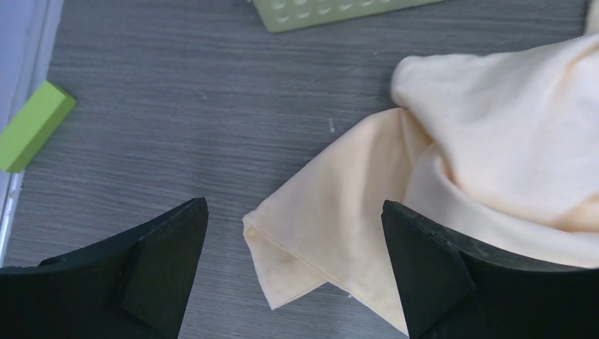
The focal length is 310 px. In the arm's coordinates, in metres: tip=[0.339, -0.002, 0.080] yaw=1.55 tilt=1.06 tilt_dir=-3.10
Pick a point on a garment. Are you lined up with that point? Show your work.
Garment: pixel (481, 153)
Spot straight below the gripper: (303, 213)
Error right in the picture ≈ 0.091 m
Error up in the picture ≈ 0.025 m
Picture right, in the arm's axes = (cos(yaw), sin(yaw)) = (cos(1.55), sin(1.55)) = (0.021, 1.000)
Picture up, in the arm's axes = (-sin(yaw), cos(yaw)) = (-1.000, 0.021)
Move = error right × picture right + error up × picture up = 0.091 × (0.021, 1.000) + 0.025 × (-1.000, 0.021) = (-0.023, 0.092) m
Target = tip + move = (0.339, -0.002) + (-0.023, 0.092) = (0.316, 0.090) m
Distance to move = √((-0.023)² + 0.092²) = 0.095 m
Lined up (within 0.02 m)? 0.095 ≥ 0.02, so no
